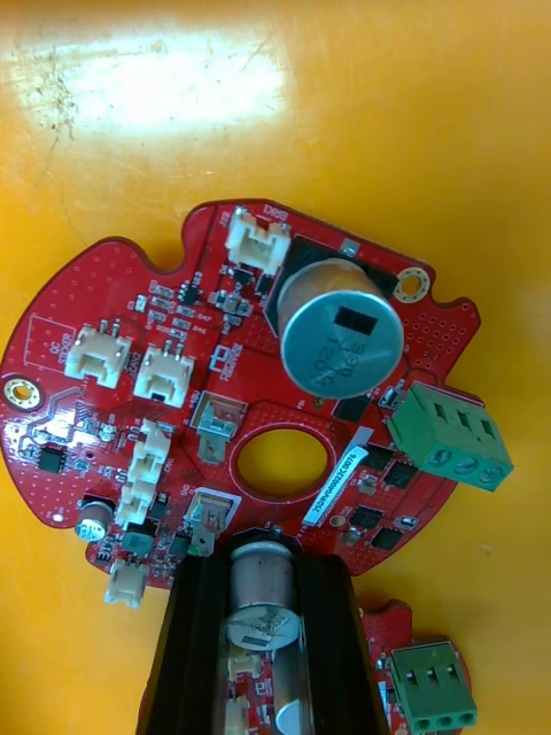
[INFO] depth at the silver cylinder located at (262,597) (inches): 3
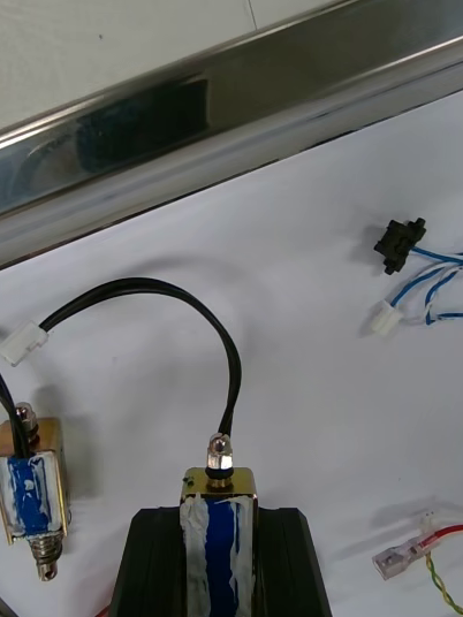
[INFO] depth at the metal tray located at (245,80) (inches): 3
